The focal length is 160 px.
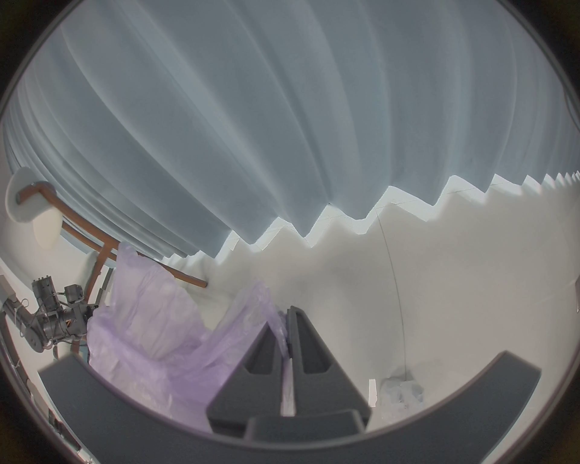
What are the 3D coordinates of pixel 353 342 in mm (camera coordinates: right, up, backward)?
(140, -237, -281)

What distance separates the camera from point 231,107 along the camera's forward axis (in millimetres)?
186

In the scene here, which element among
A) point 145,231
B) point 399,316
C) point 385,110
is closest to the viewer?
point 385,110

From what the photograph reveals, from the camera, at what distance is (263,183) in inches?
11.70

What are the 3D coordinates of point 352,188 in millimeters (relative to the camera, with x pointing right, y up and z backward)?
(134, 95, -311)

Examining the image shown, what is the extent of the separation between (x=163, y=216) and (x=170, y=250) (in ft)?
0.965

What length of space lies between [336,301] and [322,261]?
114mm

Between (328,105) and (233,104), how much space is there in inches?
5.61

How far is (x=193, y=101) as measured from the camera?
0.742 feet

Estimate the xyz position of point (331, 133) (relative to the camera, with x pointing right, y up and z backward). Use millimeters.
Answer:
(72, 168, -233)

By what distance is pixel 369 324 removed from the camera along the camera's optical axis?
0.939ft

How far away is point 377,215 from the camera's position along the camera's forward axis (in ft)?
1.329

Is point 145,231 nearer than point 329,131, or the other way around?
point 329,131

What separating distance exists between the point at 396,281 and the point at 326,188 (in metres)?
0.285

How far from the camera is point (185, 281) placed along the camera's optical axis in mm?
496

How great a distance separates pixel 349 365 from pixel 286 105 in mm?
536

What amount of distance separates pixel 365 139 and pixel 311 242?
30.8cm

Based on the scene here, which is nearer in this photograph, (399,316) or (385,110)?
(385,110)

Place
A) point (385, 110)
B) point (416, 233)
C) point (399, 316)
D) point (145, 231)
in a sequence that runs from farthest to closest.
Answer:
point (145, 231)
point (416, 233)
point (399, 316)
point (385, 110)

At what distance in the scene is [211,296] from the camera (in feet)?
1.717

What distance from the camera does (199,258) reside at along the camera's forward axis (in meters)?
0.683

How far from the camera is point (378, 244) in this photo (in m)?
0.366

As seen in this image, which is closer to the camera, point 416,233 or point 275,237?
point 416,233
